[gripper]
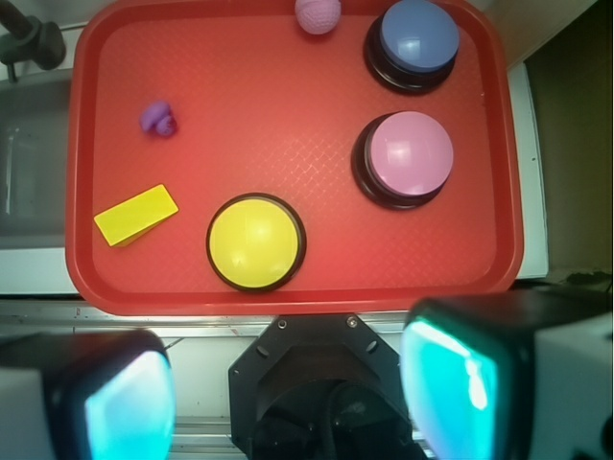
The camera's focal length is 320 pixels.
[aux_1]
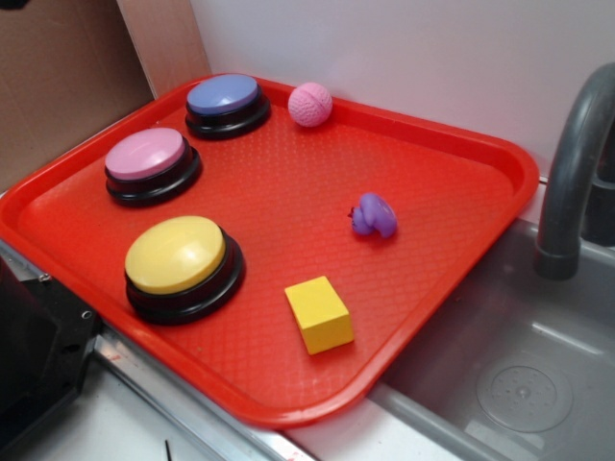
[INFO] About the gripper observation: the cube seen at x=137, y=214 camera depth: 27.3 cm.
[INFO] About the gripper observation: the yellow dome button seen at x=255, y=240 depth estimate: 25.1 cm.
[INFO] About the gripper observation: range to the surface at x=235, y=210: 25.6 cm.
